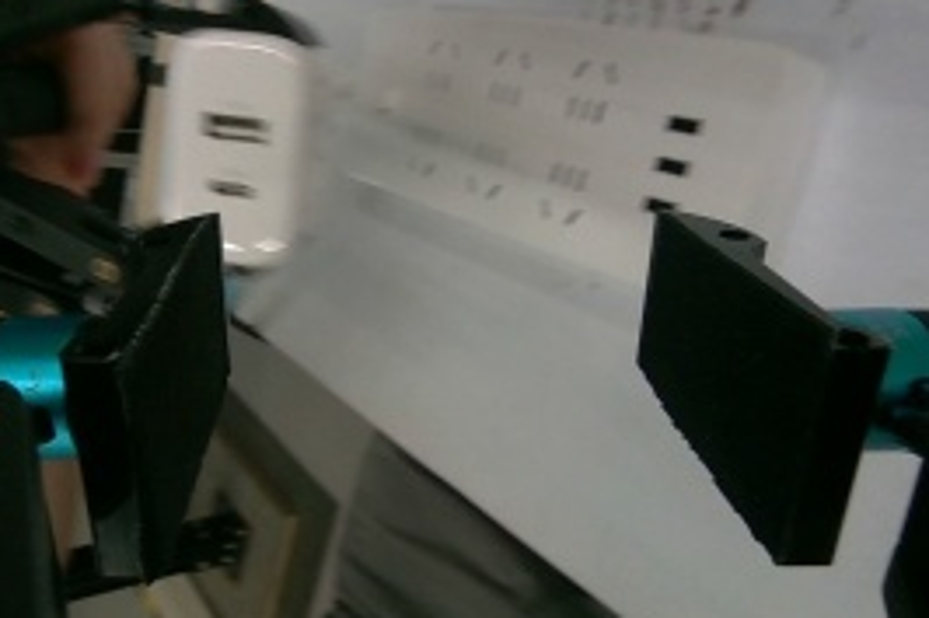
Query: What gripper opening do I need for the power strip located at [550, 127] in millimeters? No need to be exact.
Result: 88 mm
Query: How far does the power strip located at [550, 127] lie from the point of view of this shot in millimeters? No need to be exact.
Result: 296 mm
